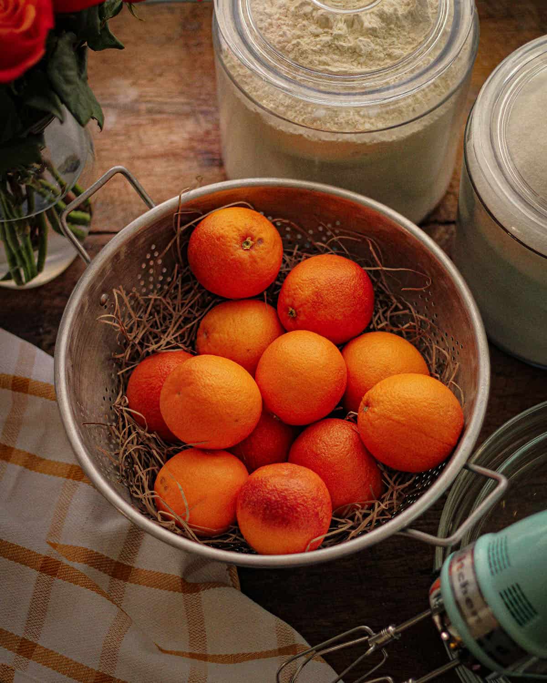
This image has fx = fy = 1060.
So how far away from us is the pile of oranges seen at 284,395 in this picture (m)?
0.774 meters
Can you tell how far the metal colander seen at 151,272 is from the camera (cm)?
85.5 centimeters
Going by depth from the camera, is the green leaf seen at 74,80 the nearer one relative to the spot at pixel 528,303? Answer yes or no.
Yes
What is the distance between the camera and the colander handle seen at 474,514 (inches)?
27.3 inches
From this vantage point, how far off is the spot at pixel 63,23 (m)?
0.706 meters
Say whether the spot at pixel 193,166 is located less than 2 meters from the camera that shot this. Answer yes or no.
Yes
